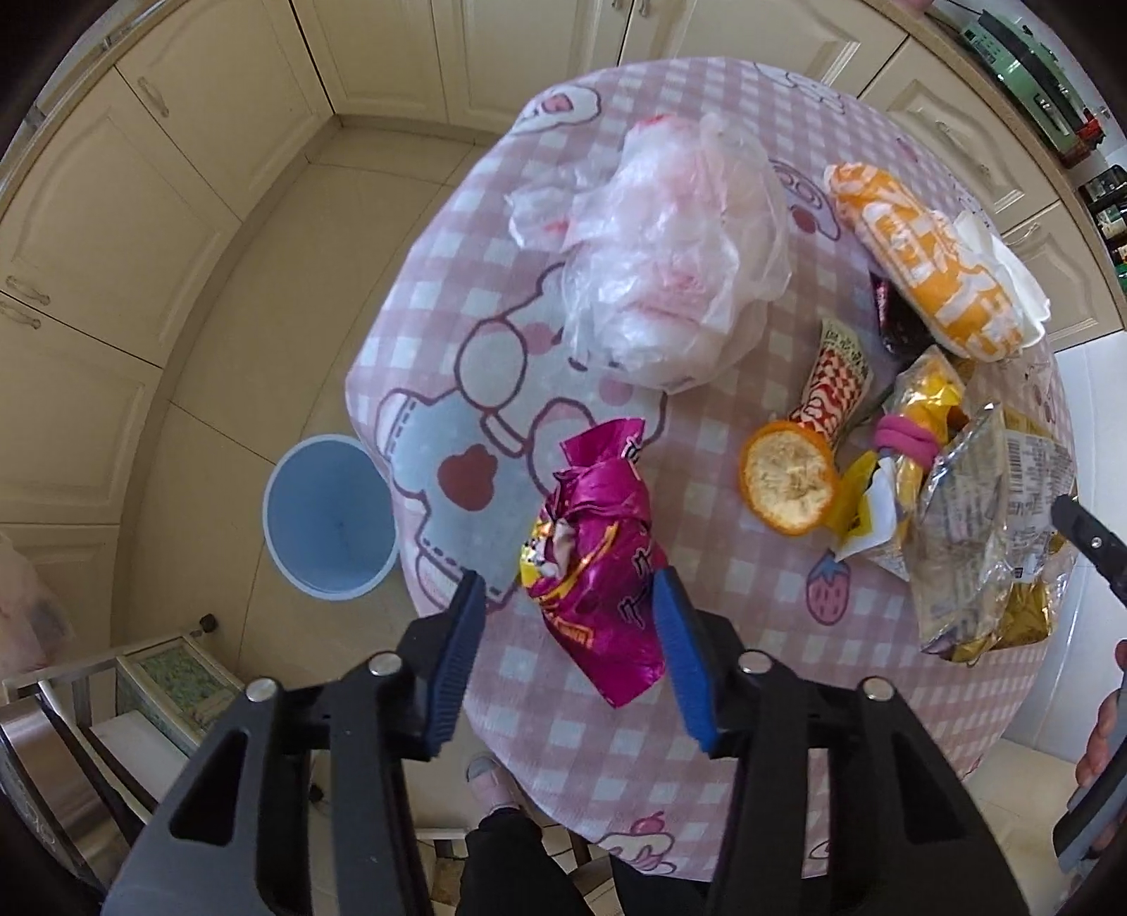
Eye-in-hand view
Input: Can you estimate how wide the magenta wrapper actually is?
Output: 1.7 in
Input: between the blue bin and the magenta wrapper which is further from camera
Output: the blue bin
